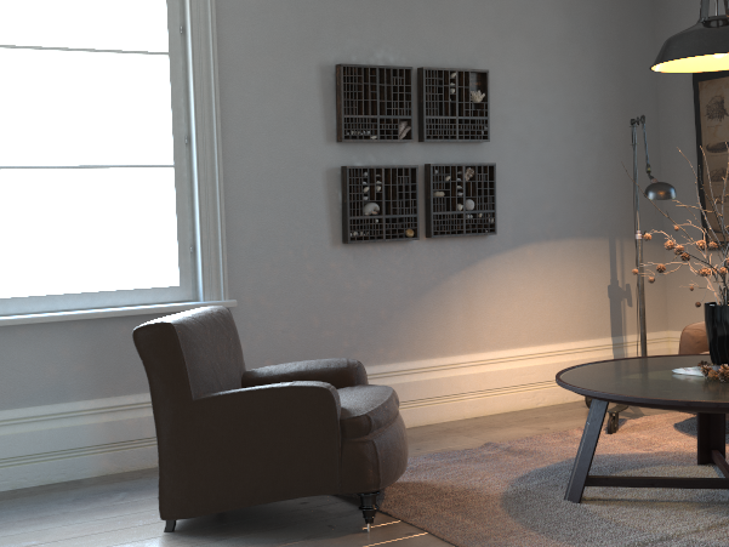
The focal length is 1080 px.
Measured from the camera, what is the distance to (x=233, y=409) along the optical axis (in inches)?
154

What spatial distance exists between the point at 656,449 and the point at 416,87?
2.32 meters

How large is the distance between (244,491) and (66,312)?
1.52m

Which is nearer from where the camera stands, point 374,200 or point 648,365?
point 648,365

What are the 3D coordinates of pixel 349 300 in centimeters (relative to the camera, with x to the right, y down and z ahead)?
(-8, 14, 580)

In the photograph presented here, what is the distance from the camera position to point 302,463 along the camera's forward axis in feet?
12.8

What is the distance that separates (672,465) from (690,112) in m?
2.87

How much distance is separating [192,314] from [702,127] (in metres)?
3.87

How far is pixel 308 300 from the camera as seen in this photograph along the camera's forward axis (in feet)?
18.6

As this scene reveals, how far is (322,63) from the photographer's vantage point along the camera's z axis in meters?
5.69

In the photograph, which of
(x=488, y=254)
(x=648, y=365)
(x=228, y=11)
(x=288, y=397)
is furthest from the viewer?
(x=488, y=254)

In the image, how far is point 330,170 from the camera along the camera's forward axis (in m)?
5.73

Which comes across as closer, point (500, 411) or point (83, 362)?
point (83, 362)

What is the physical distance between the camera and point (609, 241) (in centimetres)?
684

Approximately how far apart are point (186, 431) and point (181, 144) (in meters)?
1.84

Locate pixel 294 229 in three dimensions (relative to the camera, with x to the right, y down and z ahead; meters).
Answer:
(-0.37, -0.23, 5.61)

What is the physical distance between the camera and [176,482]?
396cm

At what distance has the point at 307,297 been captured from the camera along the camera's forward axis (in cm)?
566

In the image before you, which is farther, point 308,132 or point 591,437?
point 308,132

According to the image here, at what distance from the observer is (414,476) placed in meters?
4.72

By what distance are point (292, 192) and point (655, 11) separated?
296cm

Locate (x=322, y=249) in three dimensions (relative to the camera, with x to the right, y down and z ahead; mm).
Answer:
(-227, -129, 5705)

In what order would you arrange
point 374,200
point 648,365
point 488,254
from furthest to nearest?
point 488,254 > point 374,200 > point 648,365
